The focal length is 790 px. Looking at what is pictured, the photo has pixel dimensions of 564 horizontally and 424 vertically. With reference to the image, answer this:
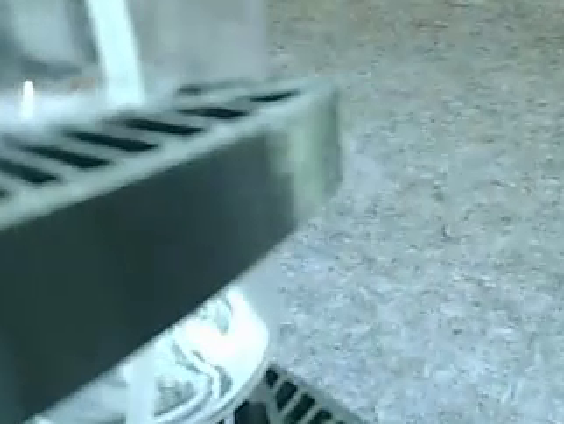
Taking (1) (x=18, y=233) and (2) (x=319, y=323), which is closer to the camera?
(1) (x=18, y=233)

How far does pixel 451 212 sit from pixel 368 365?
7.6 centimetres

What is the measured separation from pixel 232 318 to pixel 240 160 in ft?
0.166

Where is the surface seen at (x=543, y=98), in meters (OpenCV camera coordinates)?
(0.112, -0.048, 0.337)

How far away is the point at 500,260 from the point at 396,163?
63mm

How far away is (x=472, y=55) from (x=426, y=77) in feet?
0.094

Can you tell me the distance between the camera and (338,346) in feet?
0.809

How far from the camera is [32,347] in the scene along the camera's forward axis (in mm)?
56

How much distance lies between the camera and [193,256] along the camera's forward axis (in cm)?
6.6

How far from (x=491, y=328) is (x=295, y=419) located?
0.149m

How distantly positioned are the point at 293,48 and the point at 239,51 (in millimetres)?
26

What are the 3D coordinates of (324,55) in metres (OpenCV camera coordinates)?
(0.020, -0.074, 0.375)

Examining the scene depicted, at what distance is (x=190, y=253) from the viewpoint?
65 mm

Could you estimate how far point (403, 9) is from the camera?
402 mm

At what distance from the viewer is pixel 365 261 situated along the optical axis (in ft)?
0.896

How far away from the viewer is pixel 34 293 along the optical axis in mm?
56

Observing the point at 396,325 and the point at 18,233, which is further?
the point at 396,325

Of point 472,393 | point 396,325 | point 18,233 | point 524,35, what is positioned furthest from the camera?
point 524,35

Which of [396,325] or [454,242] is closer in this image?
[396,325]

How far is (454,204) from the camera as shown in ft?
0.958

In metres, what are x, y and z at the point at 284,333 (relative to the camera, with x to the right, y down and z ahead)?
(0.001, 0.039, 0.252)

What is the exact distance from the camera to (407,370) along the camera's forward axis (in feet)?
0.783

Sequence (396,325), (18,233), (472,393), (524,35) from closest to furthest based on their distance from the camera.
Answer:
(18,233) → (472,393) → (396,325) → (524,35)
